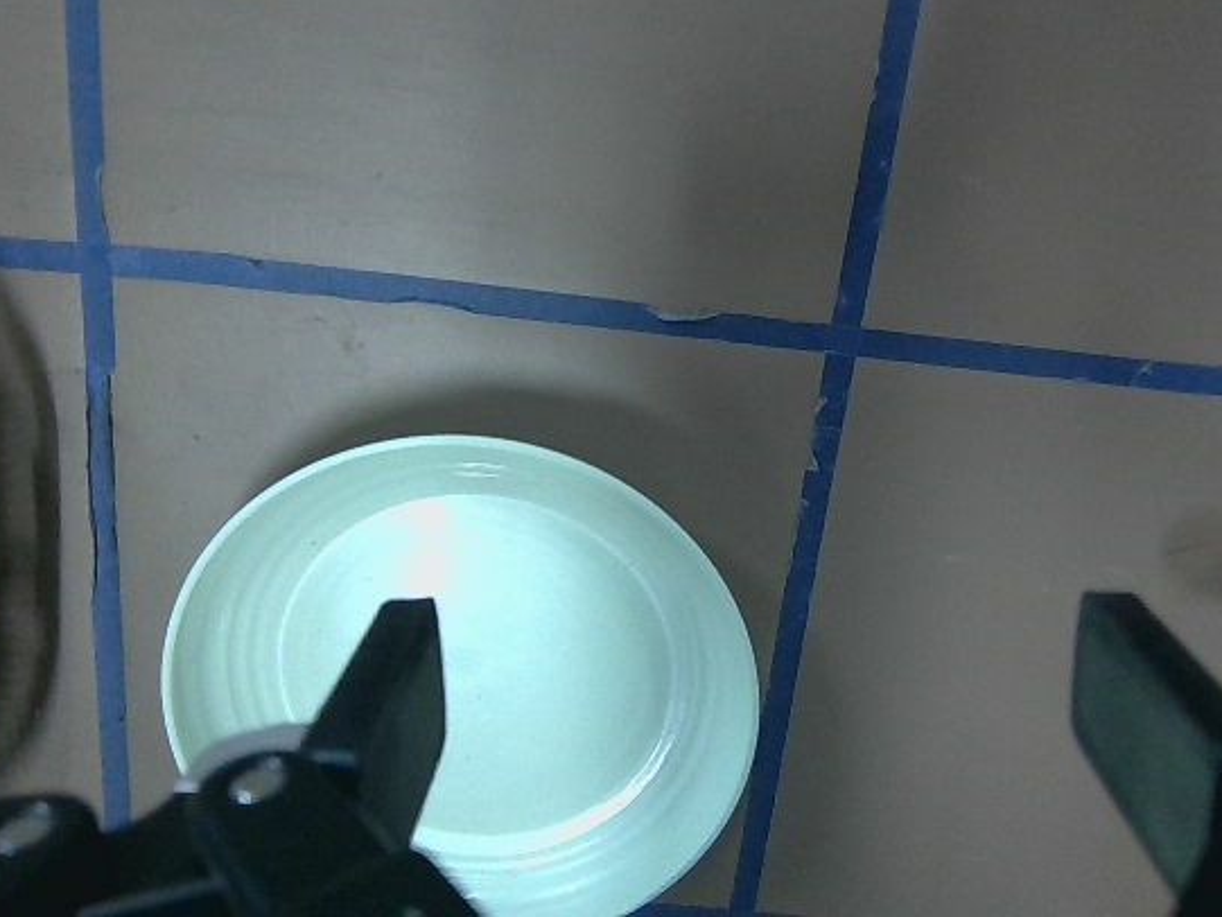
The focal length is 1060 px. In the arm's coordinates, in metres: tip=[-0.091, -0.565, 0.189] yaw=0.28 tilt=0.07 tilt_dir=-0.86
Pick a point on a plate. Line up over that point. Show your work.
Plate: at (599, 667)
Spot straight below the gripper: (710, 336)
Offset right in the picture ≈ -0.040 m
Offset up in the picture ≈ -0.117 m
Picture right, in the arm's axes = (cos(yaw), sin(yaw)) = (cos(0.28), sin(0.28)) = (0.961, 0.276)
Picture up, in the arm's axes = (-sin(yaw), cos(yaw)) = (-0.276, 0.961)
Move = offset right × picture right + offset up × picture up = -0.040 × (0.961, 0.276) + (-0.117) × (-0.276, 0.961) = (-0.006, -0.123) m
Goal = tip + move = (-0.091, -0.565) + (-0.006, -0.123) = (-0.097, -0.688) m
Length of the move = √((-0.006)² + (-0.123)²) = 0.123 m
Lined up to begin with (within 0.02 m)? 0.123 ≥ 0.02, so no
